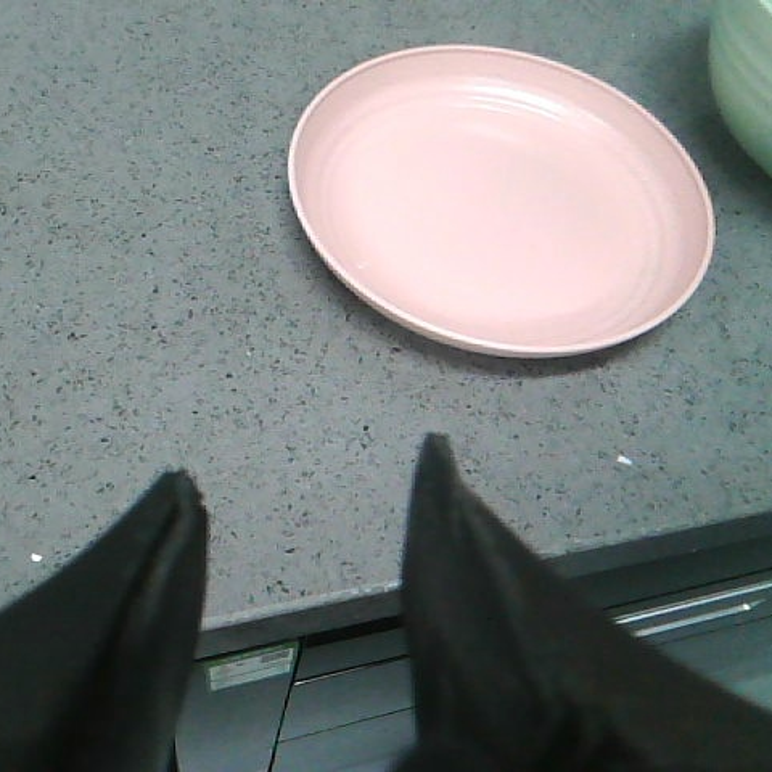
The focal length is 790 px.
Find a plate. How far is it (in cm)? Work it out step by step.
Pixel: (489, 193)
Endpoints: (295, 134), (704, 270)
Apparent span = √((704 - 295)² + (270 - 134)²) = 431 px
True span ≈ 19.4 cm
Depth = focal length × true span / apparent span = 790 × 19.4 / 431 = 35.6 cm
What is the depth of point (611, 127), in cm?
41.1
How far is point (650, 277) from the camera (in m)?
0.361
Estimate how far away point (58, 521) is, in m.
0.285
